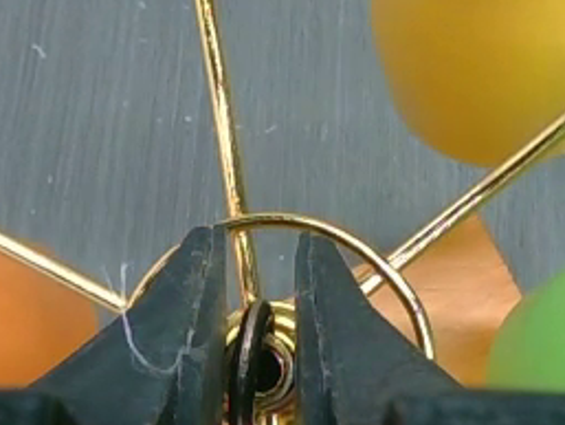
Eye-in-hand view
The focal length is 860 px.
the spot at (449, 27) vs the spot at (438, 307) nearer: The spot at (449, 27)
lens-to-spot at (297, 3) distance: 53cm
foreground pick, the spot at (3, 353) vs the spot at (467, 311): The spot at (3, 353)
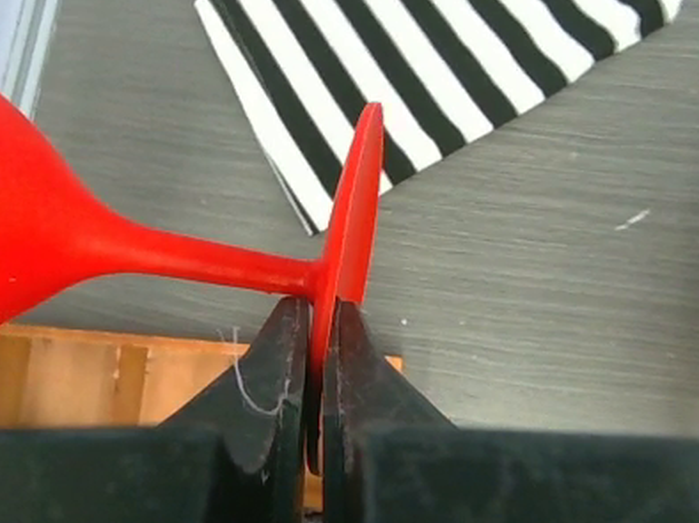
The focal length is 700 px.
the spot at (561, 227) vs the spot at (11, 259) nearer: The spot at (11, 259)
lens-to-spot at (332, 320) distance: 13cm
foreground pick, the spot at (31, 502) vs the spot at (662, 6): The spot at (31, 502)
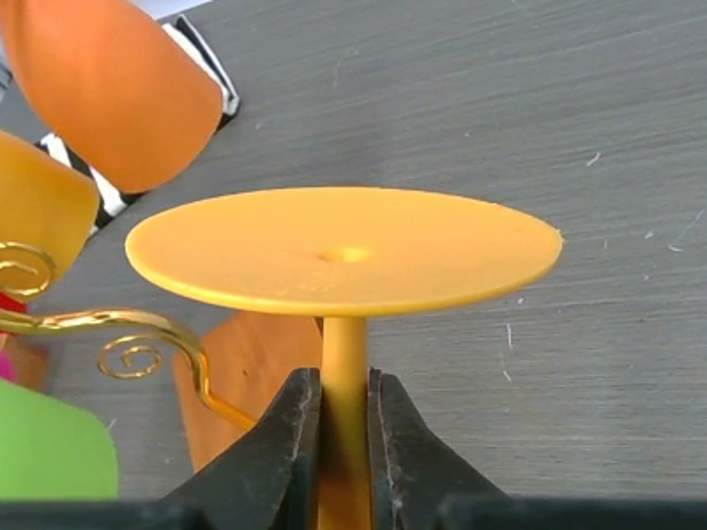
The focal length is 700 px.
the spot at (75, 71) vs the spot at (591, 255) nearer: The spot at (75, 71)
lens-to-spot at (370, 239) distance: 13cm
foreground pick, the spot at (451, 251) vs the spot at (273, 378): The spot at (451, 251)
